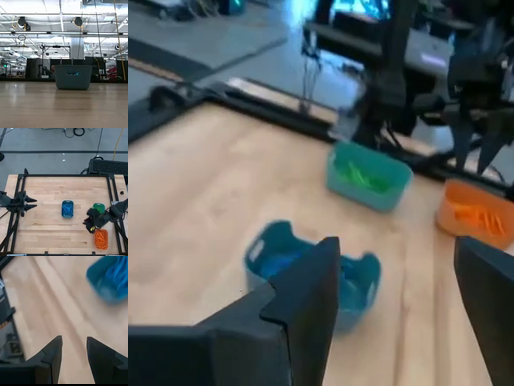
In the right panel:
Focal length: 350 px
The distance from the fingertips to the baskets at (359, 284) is 0.367 metres.
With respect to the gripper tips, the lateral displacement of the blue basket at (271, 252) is 0.131 metres left.
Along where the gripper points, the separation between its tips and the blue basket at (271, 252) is 0.298 metres.
